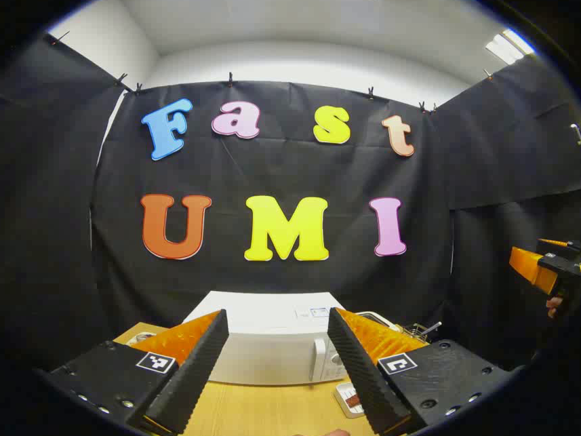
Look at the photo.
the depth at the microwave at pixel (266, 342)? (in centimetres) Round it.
Around 38 cm.
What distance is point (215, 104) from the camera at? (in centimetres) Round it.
Around 87 cm.
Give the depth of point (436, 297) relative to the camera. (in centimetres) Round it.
Around 86 cm.
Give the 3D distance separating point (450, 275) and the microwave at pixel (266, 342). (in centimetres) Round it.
Around 102 cm.
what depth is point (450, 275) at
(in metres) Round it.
Around 0.87 m.
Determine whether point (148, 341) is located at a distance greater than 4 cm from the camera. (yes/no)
Yes.
